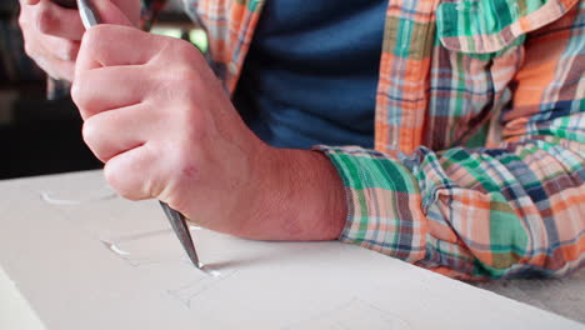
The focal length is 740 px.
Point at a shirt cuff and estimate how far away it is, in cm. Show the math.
Location: (380, 203)
Edges: (345, 146), (415, 261)
Size in the image = sqrt((415 - 345)^2 + (261 - 146)^2) = 135 px
Real size ≈ 9.5 cm
Distance from the camera = focal length * real size / size in the image = 740 * 9.5 / 135 = 52.1 cm
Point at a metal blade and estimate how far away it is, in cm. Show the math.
Location: (181, 233)
Edges: (161, 201), (200, 268)
Size in the image = sqrt((200 - 161)^2 + (268 - 201)^2) = 78 px
Real size ≈ 4.8 cm
Distance from the camera = focal length * real size / size in the image = 740 * 4.8 / 78 = 45.5 cm
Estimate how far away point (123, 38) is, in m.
0.454
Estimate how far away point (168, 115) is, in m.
0.434
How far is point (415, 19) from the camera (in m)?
0.626
